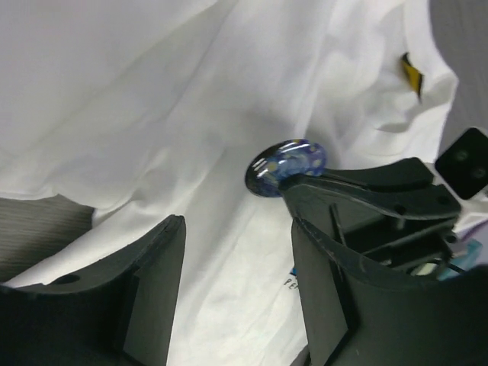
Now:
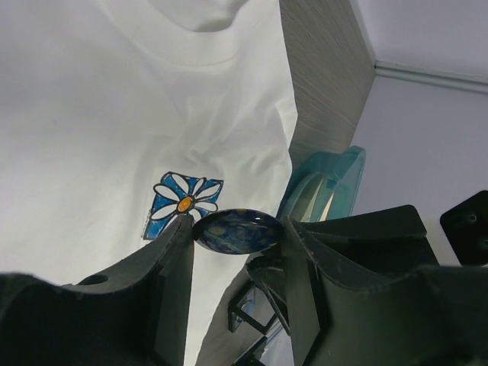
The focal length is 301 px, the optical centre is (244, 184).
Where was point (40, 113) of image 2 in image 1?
hidden
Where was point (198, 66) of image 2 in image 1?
[375, 154]
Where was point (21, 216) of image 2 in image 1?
[247, 236]
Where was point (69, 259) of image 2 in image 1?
[250, 272]
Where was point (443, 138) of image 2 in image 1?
out of view
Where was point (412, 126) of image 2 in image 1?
out of view
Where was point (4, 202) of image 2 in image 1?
[245, 225]
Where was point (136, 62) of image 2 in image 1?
[341, 149]
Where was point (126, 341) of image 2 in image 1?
on the gripper
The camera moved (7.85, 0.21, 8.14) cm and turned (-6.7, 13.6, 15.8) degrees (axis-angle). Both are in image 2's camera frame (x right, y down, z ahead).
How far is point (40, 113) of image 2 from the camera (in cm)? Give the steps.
Match in image 1: hidden, so can't triangulate
Depth ≈ 15.9 cm
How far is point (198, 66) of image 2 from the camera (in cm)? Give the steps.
Match in image 1: (375, 154)
Lens distortion: small
Corrected for the turn = (375, 154) rotated by (6.7, -13.6, -15.8) degrees = (283, 98)
Parallax in x = 283 - 198 = 85 px
Pixels from centre = 283 - 244 = 39 px
Depth = (focal length * move right - pixels from centre * move ahead) / parallax = (301 * 7.85 - 39 * 8.14) / 85 = (2362.85 - 317.46) / 85 = 2045.39 / 85 = 24.1 cm
